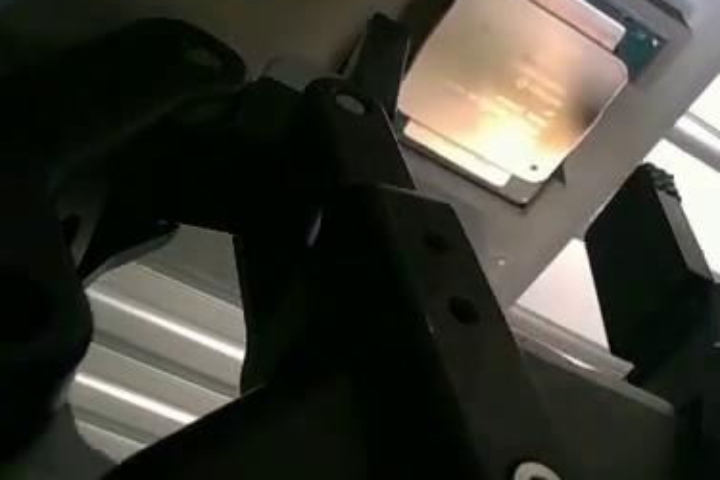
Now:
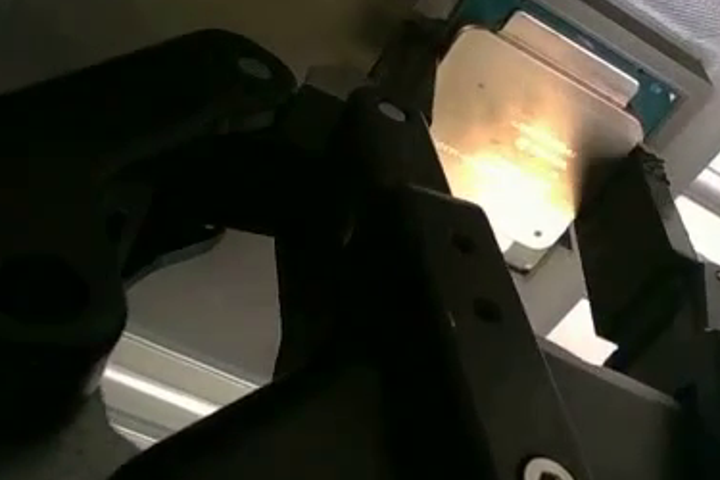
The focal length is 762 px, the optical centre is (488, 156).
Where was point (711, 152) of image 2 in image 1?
[689, 98]
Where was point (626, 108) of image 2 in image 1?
[614, 52]
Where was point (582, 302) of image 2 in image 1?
[575, 241]
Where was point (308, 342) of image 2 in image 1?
on the gripper
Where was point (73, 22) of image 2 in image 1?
out of view
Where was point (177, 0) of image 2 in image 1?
out of view
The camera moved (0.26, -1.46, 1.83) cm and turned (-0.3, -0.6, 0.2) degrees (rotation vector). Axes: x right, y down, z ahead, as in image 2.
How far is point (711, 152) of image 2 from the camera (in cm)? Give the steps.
Match in image 1: (689, 98)
Lens distortion: small
Without the rotation = (689, 98) rotated by (0.3, 0.6, -0.2) degrees = (697, 93)
Disparity in y = 93 - 152 = -59 px
Pixels from centre = 93 - 156 = -63 px
Depth = (focal length * move down - pixels from centre * move ahead) / disparity = (762 * (-1.46) - (-63) * 1.83) / (-59) = (-1112.52 - (-115.29)) / (-59) = -997.23 / (-59) = 16.9 cm
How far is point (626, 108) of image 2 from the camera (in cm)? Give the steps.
Match in image 1: (614, 52)
Lens distortion: small
Without the rotation = (614, 52) rotated by (0.3, 0.6, -0.2) degrees = (622, 47)
Disparity in y = 47 - 108 = -61 px
Pixels from centre = 47 - 156 = -109 px
Depth = (focal length * move down - pixels from centre * move ahead) / disparity = (762 * (-1.46) - (-109) * 1.83) / (-61) = (-1112.52 - (-199.47)) / (-61) = -913.05 / (-61) = 15.0 cm
